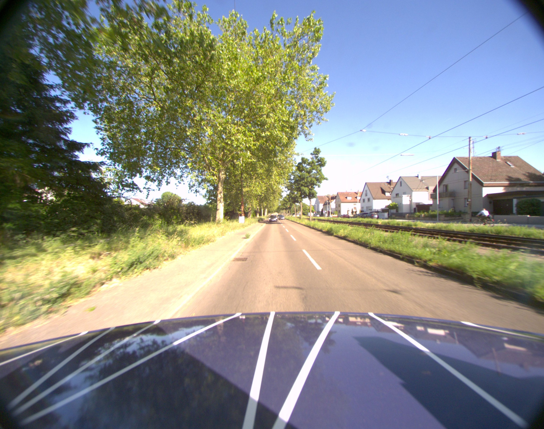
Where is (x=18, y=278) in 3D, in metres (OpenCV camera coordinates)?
(-5.78, 1.40, 4.34)

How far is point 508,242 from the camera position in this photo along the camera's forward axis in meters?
10.6

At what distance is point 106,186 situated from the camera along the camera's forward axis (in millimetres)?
10720

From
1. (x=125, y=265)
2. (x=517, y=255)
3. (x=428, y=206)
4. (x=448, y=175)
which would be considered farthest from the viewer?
(x=428, y=206)

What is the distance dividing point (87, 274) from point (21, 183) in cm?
720

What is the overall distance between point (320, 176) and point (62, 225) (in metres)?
26.6

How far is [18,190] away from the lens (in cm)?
738

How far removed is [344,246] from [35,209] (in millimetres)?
14118

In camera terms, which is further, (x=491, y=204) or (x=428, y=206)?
(x=428, y=206)

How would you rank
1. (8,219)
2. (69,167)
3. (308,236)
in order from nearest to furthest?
(8,219)
(69,167)
(308,236)

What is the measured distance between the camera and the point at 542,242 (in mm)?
9576

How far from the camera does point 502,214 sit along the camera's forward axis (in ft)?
87.8

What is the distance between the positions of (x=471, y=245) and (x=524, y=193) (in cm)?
3190

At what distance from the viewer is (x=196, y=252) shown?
829 cm

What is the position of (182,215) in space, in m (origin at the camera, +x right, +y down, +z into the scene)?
(-9.67, -0.10, 20.39)

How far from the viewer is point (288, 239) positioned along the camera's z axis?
1384cm

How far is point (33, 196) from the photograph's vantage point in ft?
30.7

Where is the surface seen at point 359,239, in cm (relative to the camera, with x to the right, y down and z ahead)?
(463, 123, 1028)

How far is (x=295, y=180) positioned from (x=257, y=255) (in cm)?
2716

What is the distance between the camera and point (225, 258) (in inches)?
281

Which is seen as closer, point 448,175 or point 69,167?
point 69,167

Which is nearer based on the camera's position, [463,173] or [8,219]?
[8,219]

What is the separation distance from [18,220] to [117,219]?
4.54 m
